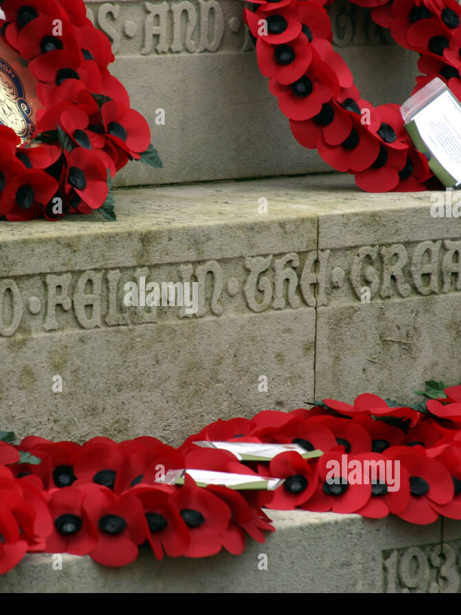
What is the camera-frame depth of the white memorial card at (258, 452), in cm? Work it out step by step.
Edges: (200, 446), (321, 450)
Physical size parallel to the image plane ≈ 32.6 cm
Size in the image = √((321 - 200)² + (450 - 446)²) = 121 px
Focal length ≈ 1160 px
Depth = focal length × physical size / size in the image = 1160 × 32.6 / 121 = 312.5 cm
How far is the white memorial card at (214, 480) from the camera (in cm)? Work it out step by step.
Edges: (163, 475), (280, 485)
Physical size parallel to the image plane ≈ 28.7 cm
Size in the image = √((280 - 163)² + (485 - 475)²) = 117 px
Depth = focal length × physical size / size in the image = 1160 × 28.7 / 117 = 284.5 cm
